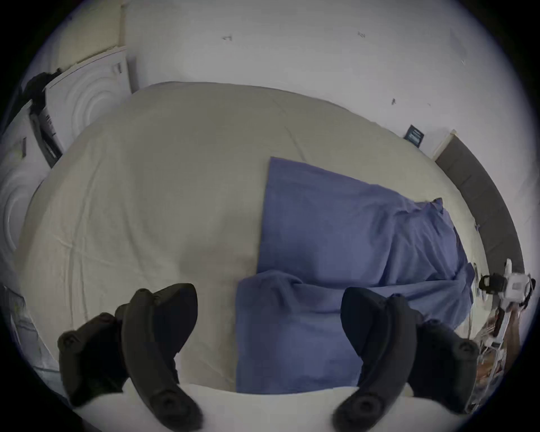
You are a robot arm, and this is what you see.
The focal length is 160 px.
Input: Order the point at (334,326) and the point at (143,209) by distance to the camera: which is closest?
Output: the point at (334,326)
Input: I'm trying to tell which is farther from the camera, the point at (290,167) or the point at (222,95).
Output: the point at (222,95)
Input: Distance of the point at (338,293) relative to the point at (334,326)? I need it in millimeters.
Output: 38mm
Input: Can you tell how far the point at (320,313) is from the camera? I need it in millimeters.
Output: 143mm
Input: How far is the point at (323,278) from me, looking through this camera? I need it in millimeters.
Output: 165mm
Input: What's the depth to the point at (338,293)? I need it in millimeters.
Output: 155mm
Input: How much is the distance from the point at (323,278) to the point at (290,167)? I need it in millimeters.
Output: 171mm
